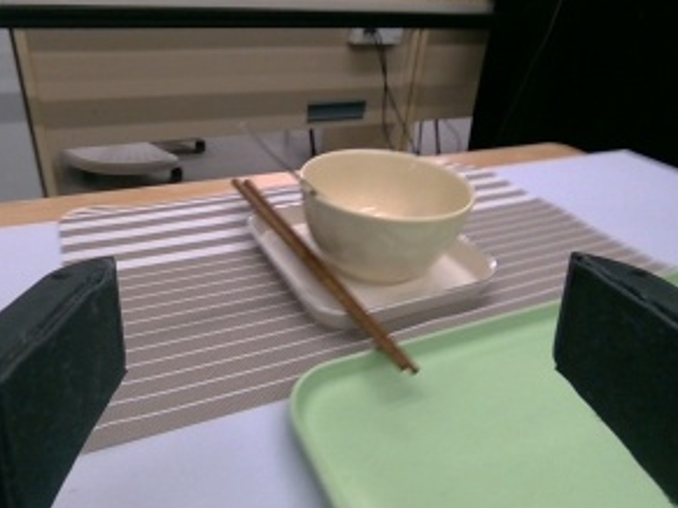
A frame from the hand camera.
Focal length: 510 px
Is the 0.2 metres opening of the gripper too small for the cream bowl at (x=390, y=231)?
No.

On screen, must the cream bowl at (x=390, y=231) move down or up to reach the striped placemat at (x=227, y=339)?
down

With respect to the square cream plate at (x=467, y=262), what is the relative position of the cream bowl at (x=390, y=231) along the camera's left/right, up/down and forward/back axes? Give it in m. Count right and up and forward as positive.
-0.072, +0.020, -0.072

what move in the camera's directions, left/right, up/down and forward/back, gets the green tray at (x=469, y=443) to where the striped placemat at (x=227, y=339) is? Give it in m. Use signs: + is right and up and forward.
-0.122, +0.040, +0.059

